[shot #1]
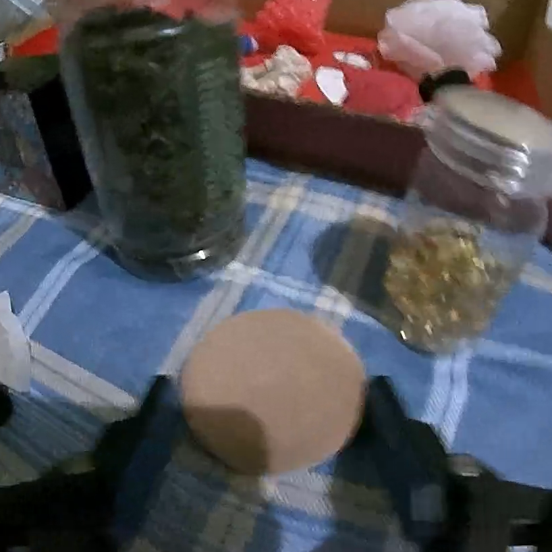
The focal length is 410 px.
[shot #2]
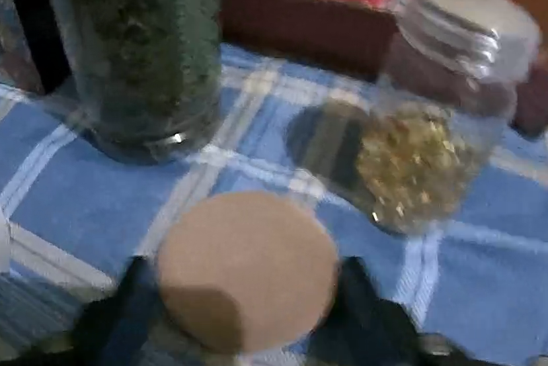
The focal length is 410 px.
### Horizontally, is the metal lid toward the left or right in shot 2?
Right.

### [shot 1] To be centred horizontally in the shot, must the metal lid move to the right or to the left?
Left.

